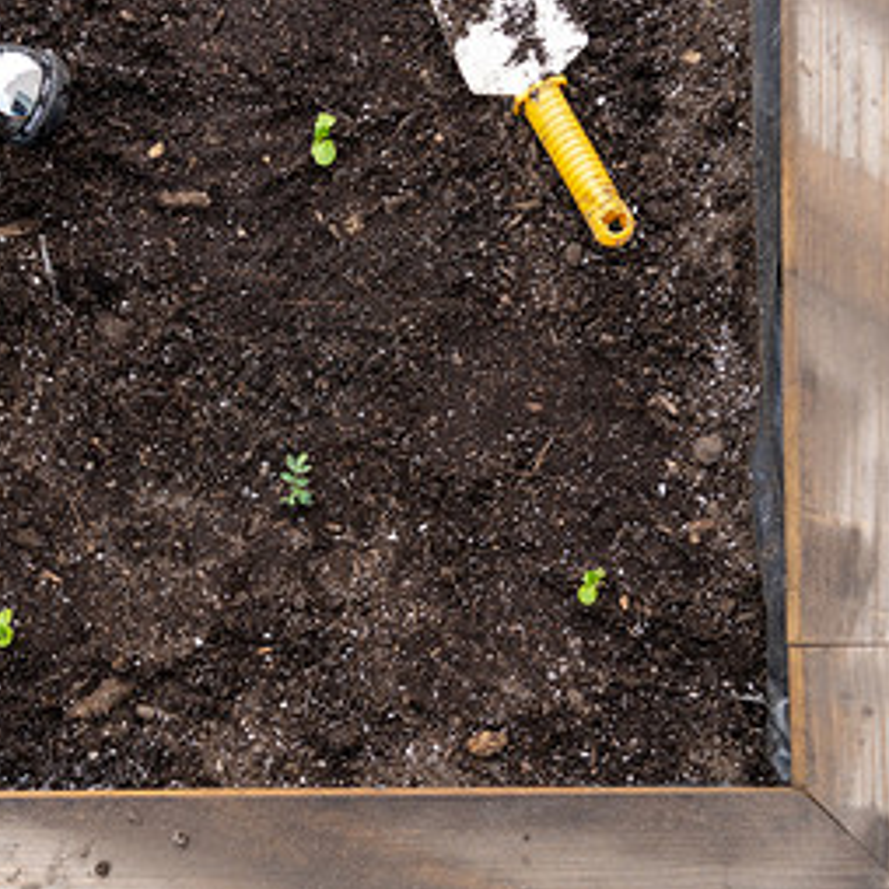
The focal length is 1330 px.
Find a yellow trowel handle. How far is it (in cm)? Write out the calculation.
Position in the image: (575, 162)
Edges: (537, 85), (624, 243)
Size in the image = sqrt((624 - 537)^2 + (243 - 85)^2) = 180 px
Real size: about 13.4 cm
Depth = focal length * real size / size in the image = 1330 * 13.4 / 180 = 99.0 cm
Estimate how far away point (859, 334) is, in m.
0.95
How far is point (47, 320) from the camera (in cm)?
101.3
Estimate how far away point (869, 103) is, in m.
0.95
